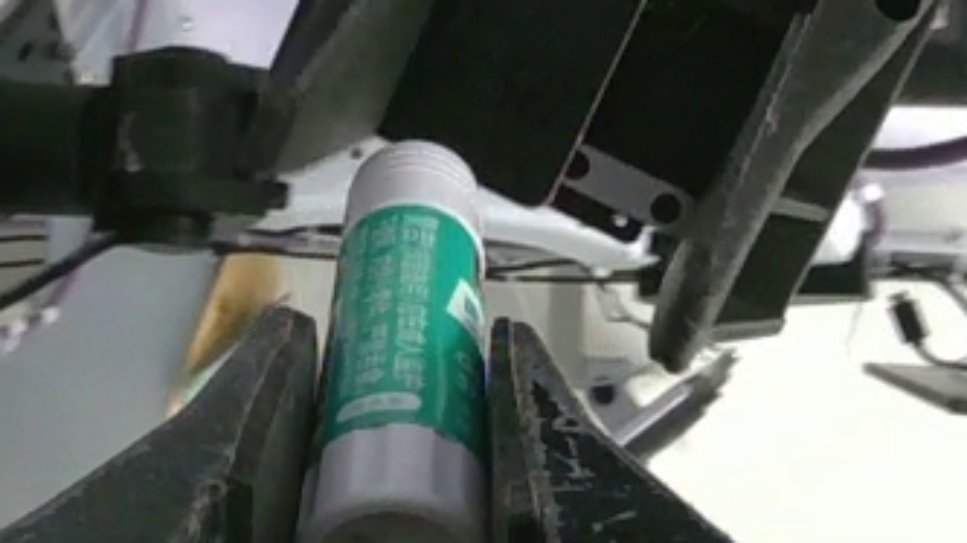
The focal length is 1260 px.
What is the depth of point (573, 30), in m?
0.241
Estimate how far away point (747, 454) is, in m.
1.340
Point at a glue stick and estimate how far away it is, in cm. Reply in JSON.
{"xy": [390, 535], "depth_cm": 8.3}
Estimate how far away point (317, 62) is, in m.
0.180
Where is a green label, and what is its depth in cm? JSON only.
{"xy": [407, 259], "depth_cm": 14.8}
